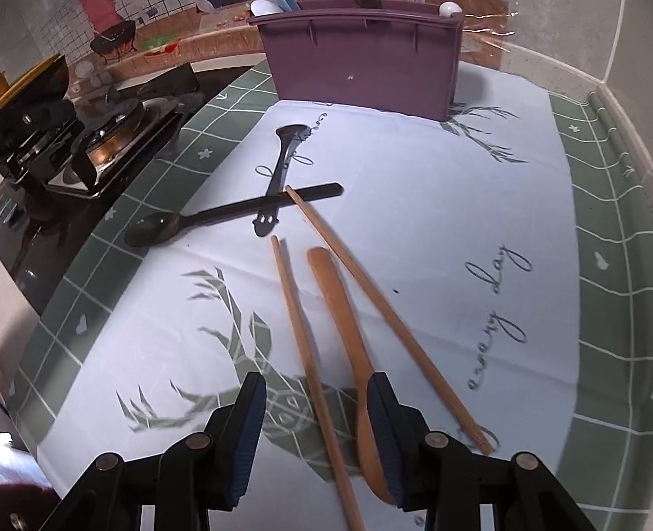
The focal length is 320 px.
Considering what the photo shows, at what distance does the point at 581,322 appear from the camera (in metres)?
0.15

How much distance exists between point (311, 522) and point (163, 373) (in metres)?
0.12

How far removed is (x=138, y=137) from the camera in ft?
1.06

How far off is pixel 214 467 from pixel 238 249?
0.515 feet

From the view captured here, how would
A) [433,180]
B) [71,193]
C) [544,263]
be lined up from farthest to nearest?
[71,193], [433,180], [544,263]

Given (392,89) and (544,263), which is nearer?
(544,263)

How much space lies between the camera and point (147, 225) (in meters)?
0.23

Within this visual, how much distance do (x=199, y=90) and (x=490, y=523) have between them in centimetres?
52.0

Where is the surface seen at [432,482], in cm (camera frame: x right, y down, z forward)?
(2.5, 5.0, 5.8)

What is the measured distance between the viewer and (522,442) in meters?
0.12

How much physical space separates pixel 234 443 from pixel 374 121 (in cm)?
27.5

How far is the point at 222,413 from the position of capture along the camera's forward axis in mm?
84

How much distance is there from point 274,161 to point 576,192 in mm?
261

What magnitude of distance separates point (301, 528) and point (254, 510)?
0.03m

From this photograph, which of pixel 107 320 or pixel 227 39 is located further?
pixel 227 39

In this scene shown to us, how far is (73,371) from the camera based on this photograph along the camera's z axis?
16.6 cm

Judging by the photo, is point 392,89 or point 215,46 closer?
point 392,89

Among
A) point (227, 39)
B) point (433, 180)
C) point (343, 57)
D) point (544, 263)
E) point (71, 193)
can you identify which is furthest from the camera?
point (227, 39)

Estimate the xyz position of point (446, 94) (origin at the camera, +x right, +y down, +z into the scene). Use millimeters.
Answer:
(105, -153, 235)

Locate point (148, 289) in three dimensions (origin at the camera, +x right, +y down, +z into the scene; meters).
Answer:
(-0.126, 0.014, 0.197)

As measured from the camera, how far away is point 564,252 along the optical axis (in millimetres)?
175

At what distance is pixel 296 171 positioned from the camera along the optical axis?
240mm

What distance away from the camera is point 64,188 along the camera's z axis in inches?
11.74
